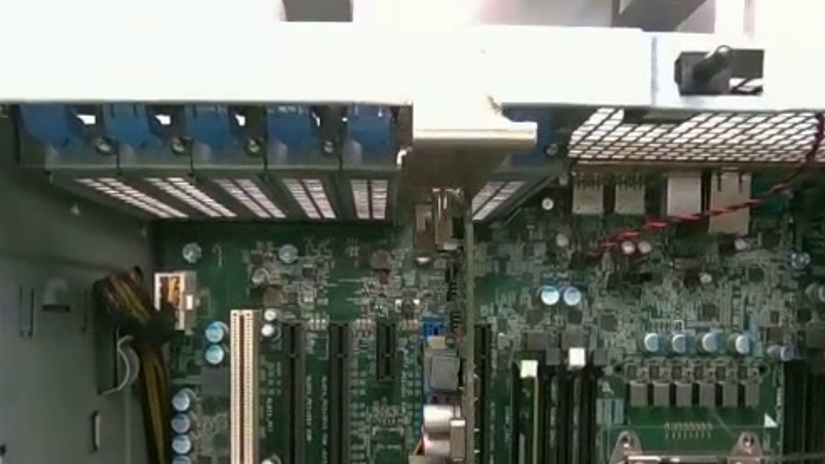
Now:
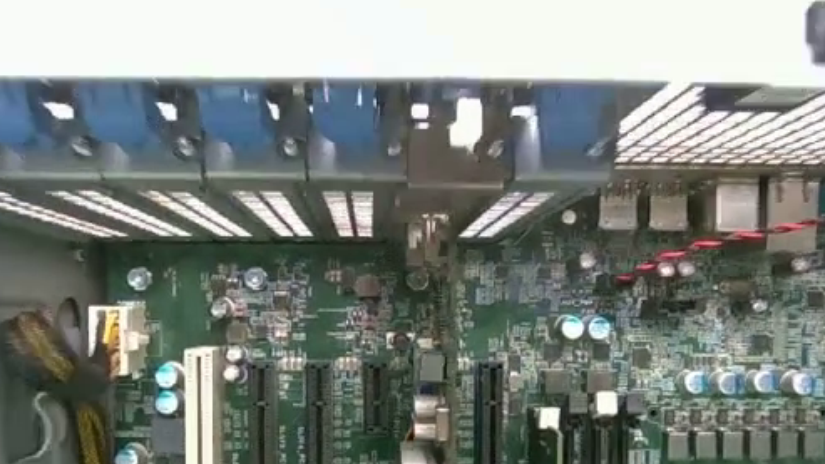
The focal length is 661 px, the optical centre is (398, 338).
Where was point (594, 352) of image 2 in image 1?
[569, 317]
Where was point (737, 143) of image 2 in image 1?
[674, 144]
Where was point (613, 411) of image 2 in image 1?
[582, 363]
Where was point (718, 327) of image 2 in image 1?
[674, 297]
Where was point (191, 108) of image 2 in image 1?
[258, 118]
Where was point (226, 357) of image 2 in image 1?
[264, 318]
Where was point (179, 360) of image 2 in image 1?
[225, 320]
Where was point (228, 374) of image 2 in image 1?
[265, 331]
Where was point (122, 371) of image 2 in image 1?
[181, 326]
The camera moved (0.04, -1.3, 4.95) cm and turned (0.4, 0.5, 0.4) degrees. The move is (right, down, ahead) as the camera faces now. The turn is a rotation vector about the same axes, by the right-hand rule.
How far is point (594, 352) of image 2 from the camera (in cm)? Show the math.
In image 1: (569, 317)
Lens distortion: small
Without the rotation = (569, 317) rotated by (-0.4, -0.5, -0.4) degrees = (563, 320)
Disparity in y = 320 - 352 = -32 px
Pixels from centre = 320 - 338 = -18 px
Depth = (focal length × move down - pixels from centre × move ahead) / disparity = (661 × (-1.3) - (-18) × 4.95) / (-32) = (-859.3 - (-89.1)) / (-32) = -770.2 / (-32) = 24.1 cm
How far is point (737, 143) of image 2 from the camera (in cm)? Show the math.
In image 1: (674, 144)
Lens distortion: small
Without the rotation = (674, 144) rotated by (-0.4, -0.5, -0.4) degrees = (665, 148)
Disparity in x = 665 - 737 = -72 px
Pixels from centre = 665 - 398 = 267 px
Depth = (focal length × move right - pixels from centre × move ahead) / disparity = (661 × 0.04 - 267 × 4.95) / (-72) = (26.44 - 1321.65) / (-72) = -1295.21 / (-72) = 18.0 cm
